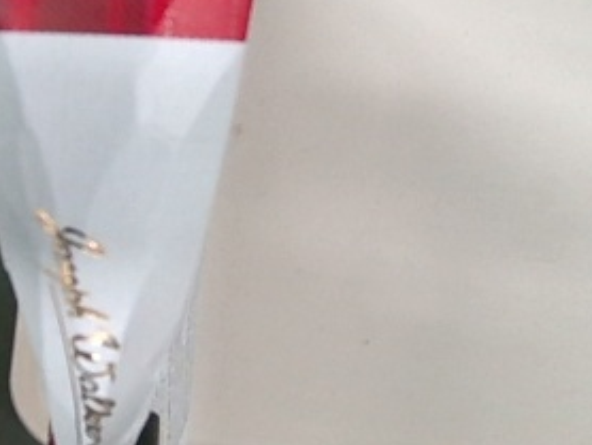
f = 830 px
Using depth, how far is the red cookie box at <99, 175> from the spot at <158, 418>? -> 0.047 metres
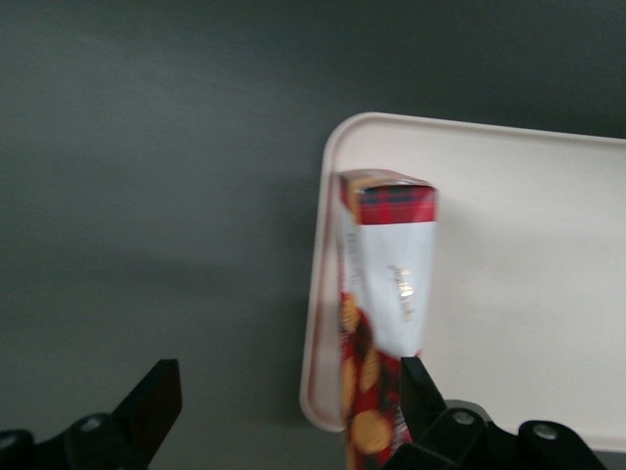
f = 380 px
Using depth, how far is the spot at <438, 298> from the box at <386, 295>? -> 0.143 metres
